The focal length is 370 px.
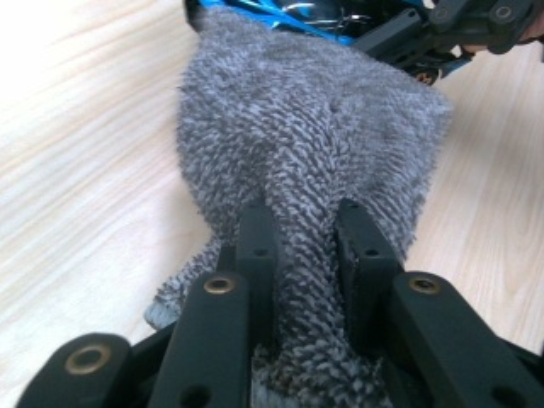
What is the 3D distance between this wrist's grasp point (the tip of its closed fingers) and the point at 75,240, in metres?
0.11

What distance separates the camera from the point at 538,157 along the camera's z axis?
1.005ft

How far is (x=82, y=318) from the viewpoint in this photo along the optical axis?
0.488 ft

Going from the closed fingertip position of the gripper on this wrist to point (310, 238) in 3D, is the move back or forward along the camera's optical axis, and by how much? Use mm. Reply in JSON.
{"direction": "back", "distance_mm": 32}

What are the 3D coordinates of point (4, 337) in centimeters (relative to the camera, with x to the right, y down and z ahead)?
(-10.2, 5.1, 13.8)

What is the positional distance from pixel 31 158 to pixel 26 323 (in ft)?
0.25

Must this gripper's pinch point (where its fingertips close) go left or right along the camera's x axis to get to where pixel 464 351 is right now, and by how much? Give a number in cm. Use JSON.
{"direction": "right", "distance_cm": 2.0}

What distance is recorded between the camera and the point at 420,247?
22.1 centimetres

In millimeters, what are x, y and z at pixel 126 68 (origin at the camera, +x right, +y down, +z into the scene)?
(-86, -80, 215)

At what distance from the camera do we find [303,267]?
0.08 m

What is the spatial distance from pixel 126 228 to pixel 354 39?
0.454 feet

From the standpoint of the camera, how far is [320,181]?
0.292ft

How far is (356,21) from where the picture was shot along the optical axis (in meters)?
0.17

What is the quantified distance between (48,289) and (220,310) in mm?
124

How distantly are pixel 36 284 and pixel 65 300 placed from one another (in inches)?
0.52

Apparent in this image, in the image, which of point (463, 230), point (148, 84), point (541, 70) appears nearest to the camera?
point (148, 84)

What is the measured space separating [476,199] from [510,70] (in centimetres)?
19.0

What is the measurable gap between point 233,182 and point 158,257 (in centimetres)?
9.1

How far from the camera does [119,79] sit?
210 millimetres

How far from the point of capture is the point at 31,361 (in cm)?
13.7

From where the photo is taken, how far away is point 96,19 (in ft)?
0.74

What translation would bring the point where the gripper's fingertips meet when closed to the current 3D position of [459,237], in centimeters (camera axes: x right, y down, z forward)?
(11.2, 1.4, 12.2)

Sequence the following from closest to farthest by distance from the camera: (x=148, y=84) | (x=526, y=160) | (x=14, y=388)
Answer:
(x=14, y=388), (x=148, y=84), (x=526, y=160)

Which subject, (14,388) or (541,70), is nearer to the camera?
(14,388)

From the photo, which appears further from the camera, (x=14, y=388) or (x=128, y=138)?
(x=128, y=138)

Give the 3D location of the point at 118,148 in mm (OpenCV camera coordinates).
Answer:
(-80, -29, 189)

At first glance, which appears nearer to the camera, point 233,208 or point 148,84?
point 233,208
